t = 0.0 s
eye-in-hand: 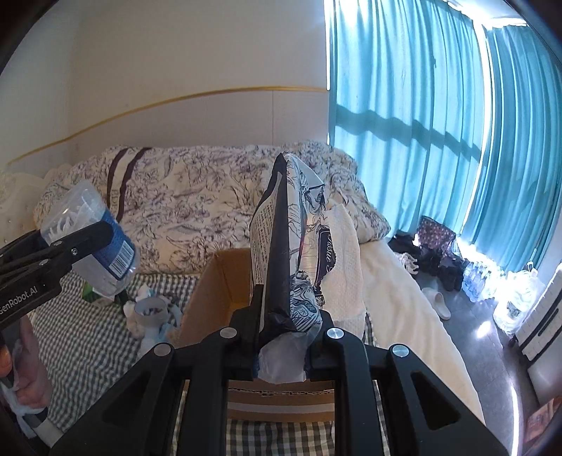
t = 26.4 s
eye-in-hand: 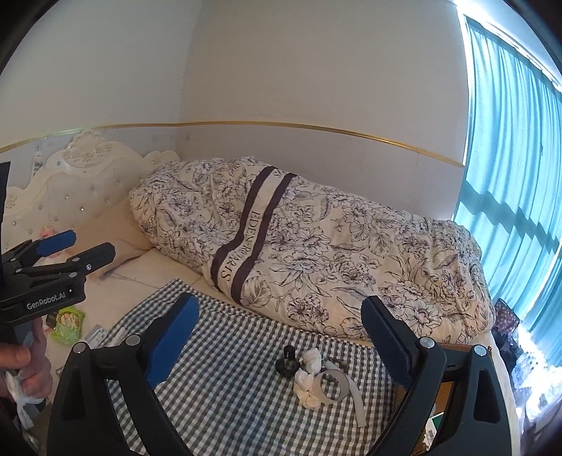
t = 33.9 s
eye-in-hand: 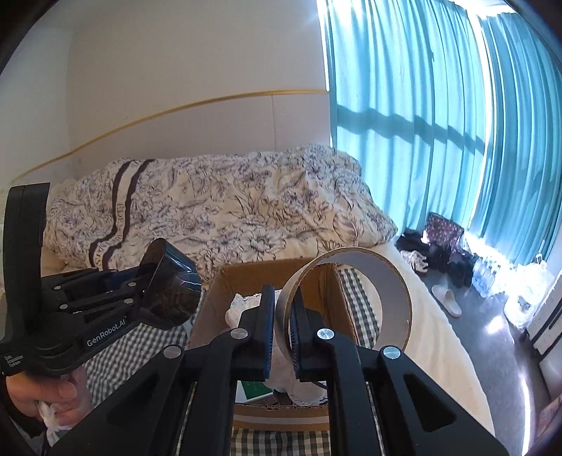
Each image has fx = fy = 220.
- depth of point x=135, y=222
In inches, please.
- About 30.3 in.
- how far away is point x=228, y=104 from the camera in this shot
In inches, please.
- About 42.2 in.
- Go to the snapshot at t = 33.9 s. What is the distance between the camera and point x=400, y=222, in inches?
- About 61.6 in.
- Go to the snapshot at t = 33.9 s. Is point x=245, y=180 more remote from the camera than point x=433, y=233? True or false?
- False.
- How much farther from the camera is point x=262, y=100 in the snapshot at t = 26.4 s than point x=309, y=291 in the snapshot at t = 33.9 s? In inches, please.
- 29.9 in.
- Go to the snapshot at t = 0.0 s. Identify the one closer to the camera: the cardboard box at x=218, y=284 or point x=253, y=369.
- Point x=253, y=369.
